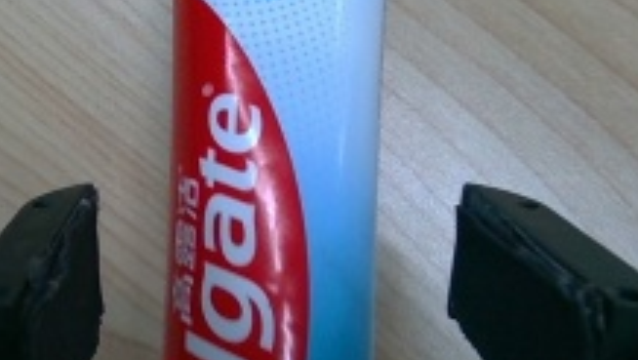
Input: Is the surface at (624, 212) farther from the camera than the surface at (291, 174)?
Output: Yes
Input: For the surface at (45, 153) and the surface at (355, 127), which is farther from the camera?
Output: surface at (45, 153)
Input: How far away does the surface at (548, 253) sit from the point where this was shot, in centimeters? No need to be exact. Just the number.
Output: 8
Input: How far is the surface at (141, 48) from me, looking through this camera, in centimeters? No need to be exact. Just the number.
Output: 15
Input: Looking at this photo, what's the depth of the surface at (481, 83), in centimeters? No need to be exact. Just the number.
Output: 15
